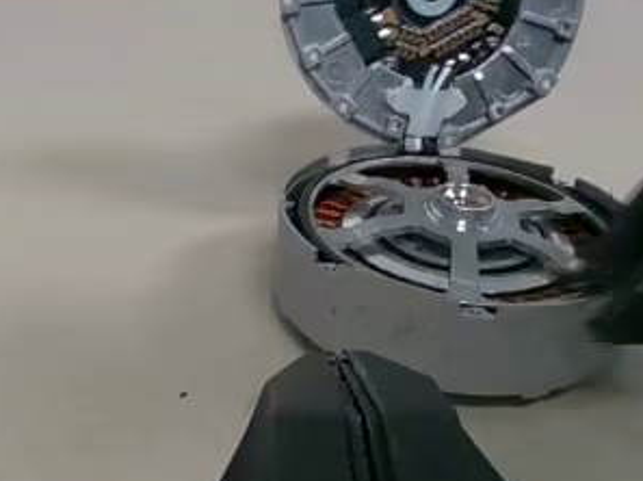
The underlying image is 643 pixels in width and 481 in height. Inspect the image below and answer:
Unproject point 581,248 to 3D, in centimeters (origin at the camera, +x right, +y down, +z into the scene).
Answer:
(6.5, 0.2, 21.8)

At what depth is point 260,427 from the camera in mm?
76

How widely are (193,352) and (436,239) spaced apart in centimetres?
6.7

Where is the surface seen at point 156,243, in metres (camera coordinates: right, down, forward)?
(-0.051, 0.001, 0.262)

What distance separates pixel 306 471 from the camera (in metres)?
0.07

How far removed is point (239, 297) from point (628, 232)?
0.354ft

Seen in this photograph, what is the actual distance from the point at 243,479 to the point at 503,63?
208 mm

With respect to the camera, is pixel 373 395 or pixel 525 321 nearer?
pixel 373 395

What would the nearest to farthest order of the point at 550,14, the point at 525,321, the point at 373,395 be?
1. the point at 373,395
2. the point at 525,321
3. the point at 550,14

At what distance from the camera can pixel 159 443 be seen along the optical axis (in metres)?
0.18

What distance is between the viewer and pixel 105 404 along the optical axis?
19.2cm

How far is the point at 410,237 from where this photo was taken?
218 mm

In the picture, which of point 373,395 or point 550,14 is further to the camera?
point 550,14

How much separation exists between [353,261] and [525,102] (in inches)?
3.48

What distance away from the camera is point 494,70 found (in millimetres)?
258

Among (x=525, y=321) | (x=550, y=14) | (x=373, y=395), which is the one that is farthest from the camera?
(x=550, y=14)

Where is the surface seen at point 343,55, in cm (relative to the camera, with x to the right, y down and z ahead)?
(0.6, -5.3, 25.4)

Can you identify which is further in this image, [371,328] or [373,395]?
[371,328]

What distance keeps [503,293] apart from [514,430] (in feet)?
0.11

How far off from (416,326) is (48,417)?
0.09 metres

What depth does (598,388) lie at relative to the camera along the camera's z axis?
218 millimetres

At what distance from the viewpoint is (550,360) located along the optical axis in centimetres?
20.2

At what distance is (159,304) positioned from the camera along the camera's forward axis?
0.766 feet
